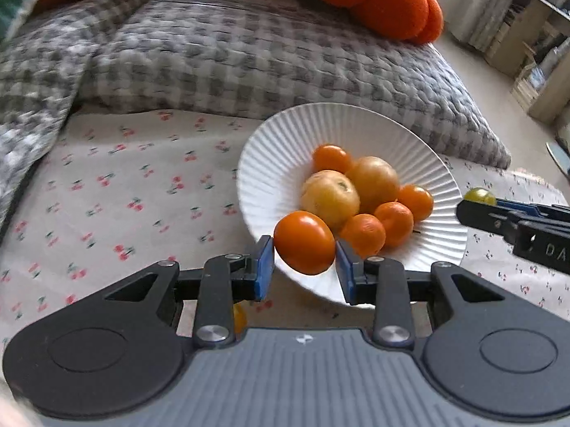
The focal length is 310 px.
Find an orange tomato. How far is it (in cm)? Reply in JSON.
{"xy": [305, 244], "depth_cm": 14.6}
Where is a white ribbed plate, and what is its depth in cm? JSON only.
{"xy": [275, 158], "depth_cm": 26.6}
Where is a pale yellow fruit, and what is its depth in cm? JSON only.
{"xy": [330, 196], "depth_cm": 23.5}
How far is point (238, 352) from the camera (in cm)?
5.2
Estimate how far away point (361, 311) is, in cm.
22.6
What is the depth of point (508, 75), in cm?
192.3
